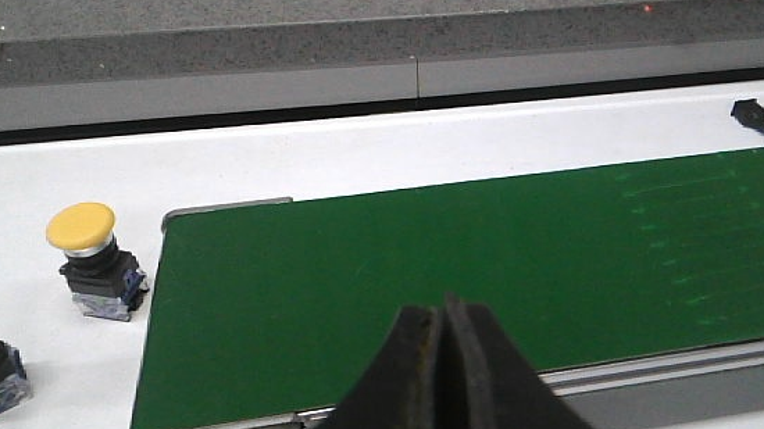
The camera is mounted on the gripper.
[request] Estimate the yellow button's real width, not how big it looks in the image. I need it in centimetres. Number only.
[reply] 3.8
